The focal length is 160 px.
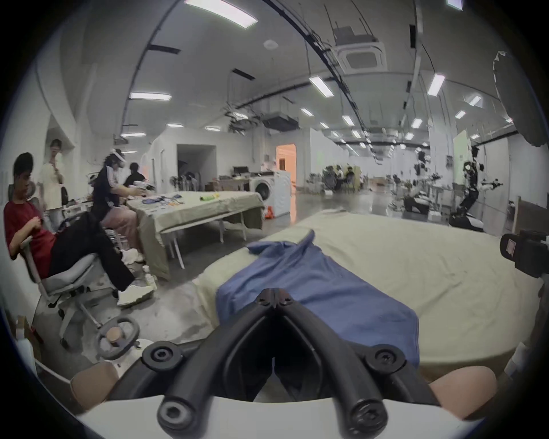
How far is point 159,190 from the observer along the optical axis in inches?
243.16

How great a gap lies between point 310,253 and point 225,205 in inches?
42.90

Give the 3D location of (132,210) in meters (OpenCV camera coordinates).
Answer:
(-1.532, -0.106, 1.314)

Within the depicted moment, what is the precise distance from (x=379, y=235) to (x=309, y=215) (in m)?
2.449

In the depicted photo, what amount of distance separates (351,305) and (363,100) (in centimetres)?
993.2

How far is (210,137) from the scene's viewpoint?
20.846ft

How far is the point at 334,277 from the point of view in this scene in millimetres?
391

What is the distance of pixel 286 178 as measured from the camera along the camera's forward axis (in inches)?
120.37

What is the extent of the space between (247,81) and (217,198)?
285.38 inches

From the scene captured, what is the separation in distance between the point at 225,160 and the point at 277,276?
774.7 centimetres

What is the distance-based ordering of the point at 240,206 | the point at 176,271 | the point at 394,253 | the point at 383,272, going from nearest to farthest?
the point at 383,272, the point at 394,253, the point at 176,271, the point at 240,206

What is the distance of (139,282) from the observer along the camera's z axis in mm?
1003

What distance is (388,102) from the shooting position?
5.457m

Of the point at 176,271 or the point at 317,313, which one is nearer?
the point at 317,313

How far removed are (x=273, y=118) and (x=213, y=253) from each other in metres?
6.631

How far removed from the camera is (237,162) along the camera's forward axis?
25.268 ft

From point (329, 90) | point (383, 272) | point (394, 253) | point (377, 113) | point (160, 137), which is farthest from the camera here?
point (377, 113)

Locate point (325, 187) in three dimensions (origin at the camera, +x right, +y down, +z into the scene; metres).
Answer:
(2.211, -1.407, 6.748)

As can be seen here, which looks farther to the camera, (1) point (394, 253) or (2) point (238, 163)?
(2) point (238, 163)

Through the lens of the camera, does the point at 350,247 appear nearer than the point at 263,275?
No

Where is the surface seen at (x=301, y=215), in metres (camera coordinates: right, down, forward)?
(0.514, -0.090, 3.108)

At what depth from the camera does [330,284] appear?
35.7 centimetres

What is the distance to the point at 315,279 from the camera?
15.19 inches
